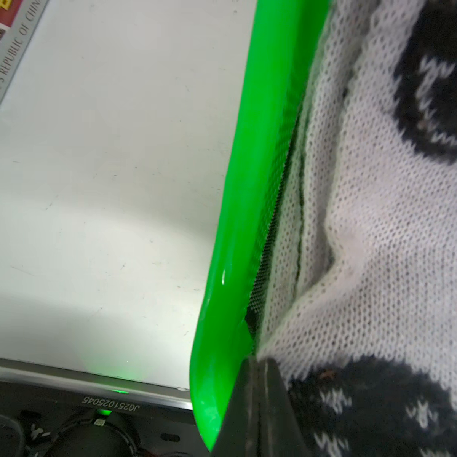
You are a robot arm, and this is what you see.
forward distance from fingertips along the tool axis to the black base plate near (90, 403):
6.0 cm
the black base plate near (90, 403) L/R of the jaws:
left
